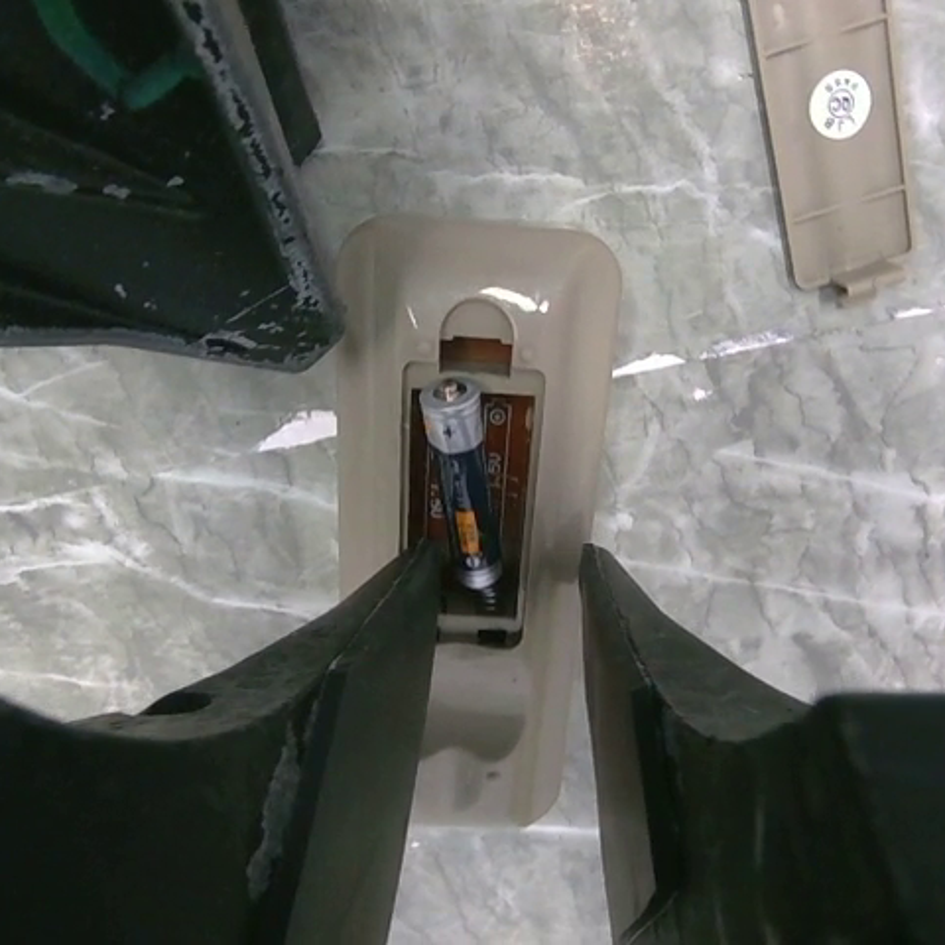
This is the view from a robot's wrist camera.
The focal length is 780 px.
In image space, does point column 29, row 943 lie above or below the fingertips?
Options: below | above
below
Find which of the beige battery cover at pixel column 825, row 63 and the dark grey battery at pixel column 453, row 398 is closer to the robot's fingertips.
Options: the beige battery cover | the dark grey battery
the dark grey battery
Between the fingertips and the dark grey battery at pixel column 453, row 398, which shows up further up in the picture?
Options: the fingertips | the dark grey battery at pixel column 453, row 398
the dark grey battery at pixel column 453, row 398
